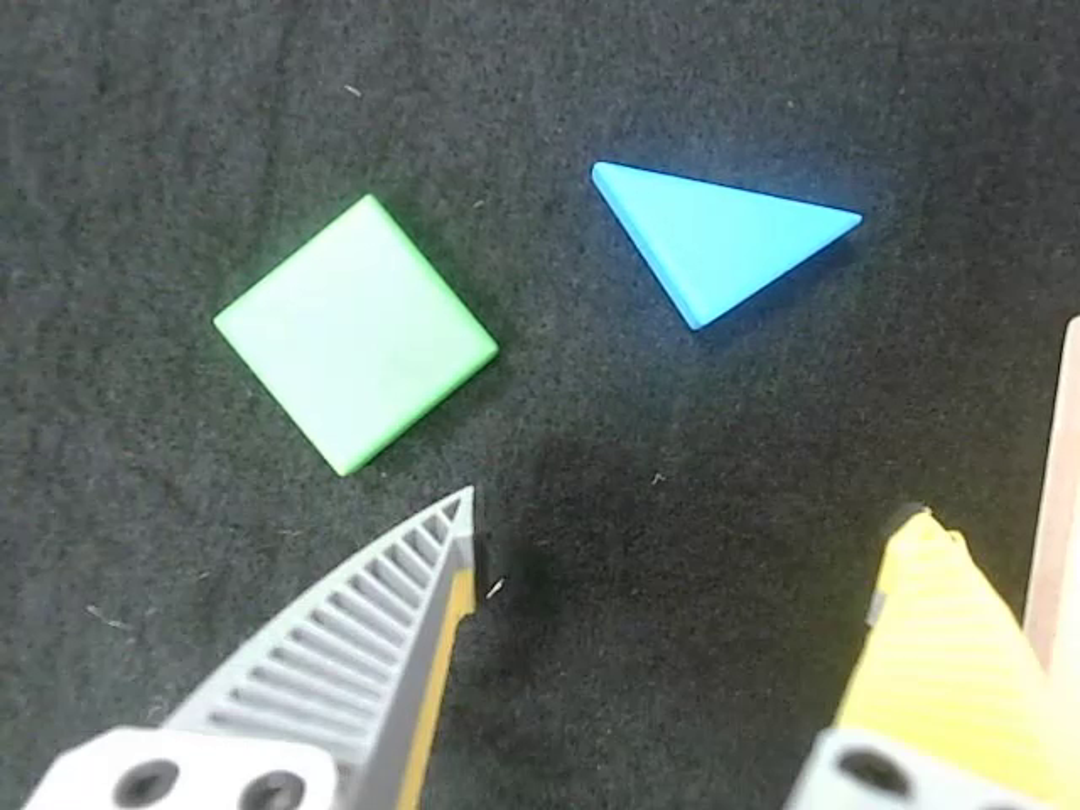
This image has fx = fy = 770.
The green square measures 0.03 metres across.
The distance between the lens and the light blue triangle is 0.13 metres.
